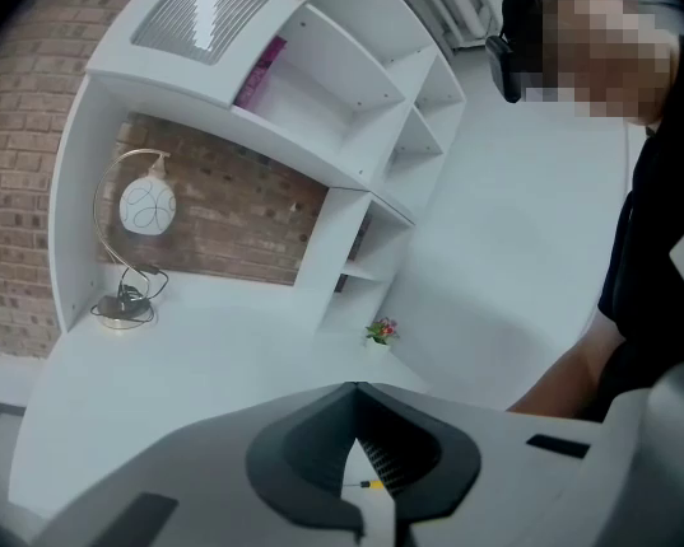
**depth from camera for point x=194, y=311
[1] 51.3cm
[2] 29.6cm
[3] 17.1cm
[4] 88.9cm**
[1] 51.3cm

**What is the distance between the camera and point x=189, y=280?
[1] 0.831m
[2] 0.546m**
[2] 0.546m

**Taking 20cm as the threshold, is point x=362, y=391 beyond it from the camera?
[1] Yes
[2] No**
[2] No

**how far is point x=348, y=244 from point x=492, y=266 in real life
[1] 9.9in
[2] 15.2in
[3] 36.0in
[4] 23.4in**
[4] 23.4in

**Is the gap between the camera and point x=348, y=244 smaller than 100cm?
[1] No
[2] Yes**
[2] Yes

